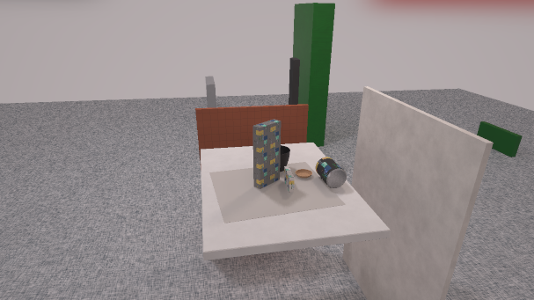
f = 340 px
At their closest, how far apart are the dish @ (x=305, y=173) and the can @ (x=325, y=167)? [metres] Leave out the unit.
0.015
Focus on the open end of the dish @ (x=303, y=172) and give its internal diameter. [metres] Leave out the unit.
0.058
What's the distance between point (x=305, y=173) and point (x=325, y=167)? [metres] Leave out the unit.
0.113
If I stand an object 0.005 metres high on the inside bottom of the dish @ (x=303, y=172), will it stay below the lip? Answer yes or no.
yes
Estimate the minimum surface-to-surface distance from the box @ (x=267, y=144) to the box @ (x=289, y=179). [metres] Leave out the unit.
0.015
